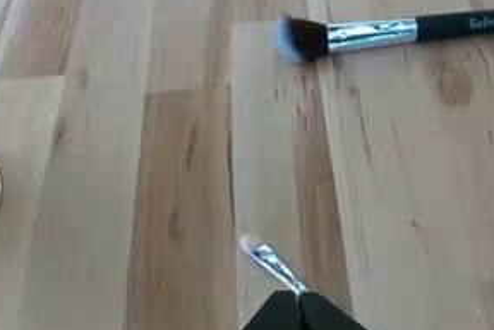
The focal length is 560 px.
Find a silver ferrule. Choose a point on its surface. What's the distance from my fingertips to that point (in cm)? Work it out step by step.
Where the fingertips would meet: pixel (306, 323), depth ≈ 11.0 cm
Silver ferrule: pixel (374, 33), depth ≈ 28.0 cm
Forward = object depth - fingertip depth = 28.0 - 11.0 = 17.0 cm
Right of the fingertips ≈ 5.1 cm
Down from the fingertips ≈ -11.6 cm
Distance = √(forward² + right² + down²) = √(17.0² + 5.1² + (-11.6)²) = 21.2 cm
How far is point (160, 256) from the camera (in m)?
0.23
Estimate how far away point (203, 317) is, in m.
0.21
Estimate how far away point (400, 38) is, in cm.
28.2
